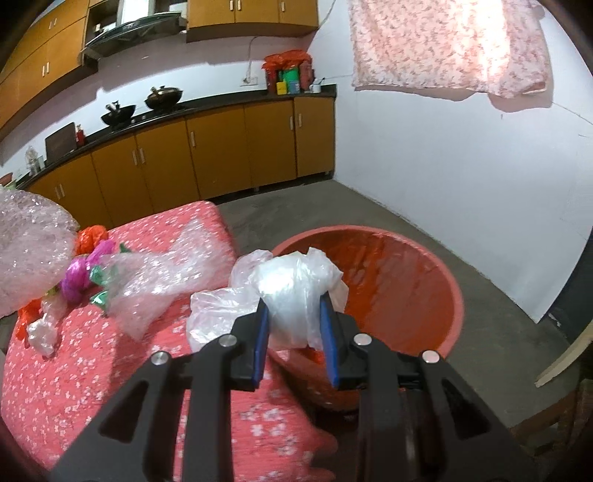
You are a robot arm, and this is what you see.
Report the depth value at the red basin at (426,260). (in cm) 31.5 cm
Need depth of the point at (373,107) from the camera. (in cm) 127.4 cm
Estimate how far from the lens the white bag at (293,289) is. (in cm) 11.2 cm
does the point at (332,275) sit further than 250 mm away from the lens no
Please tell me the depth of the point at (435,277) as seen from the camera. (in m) 0.296 m
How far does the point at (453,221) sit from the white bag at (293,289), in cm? 126.2 cm
